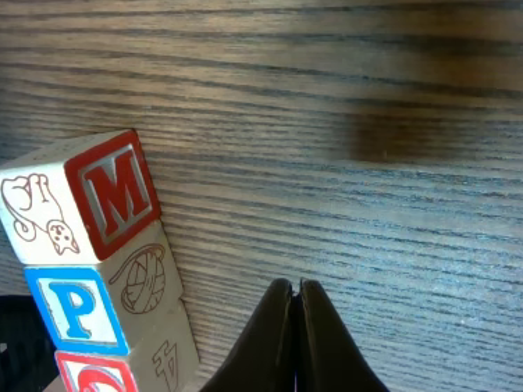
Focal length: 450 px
[INFO] the pale whitish block @ (105, 302) approach depth from the jaw tips: 23 millimeters
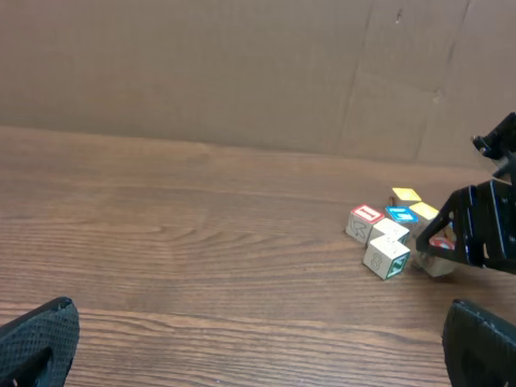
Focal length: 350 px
[INFO] the pale whitish block @ (387, 254) approach depth from the jaw tips: 217 millimeters
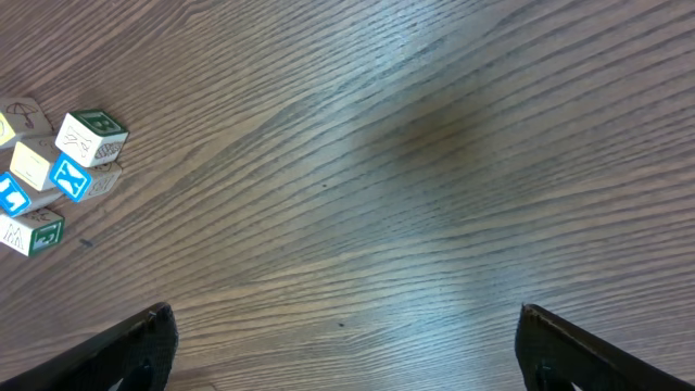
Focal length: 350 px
[INFO] the pale whitish block @ (35, 156) approach depth from the jaw tips: 181 millimeters
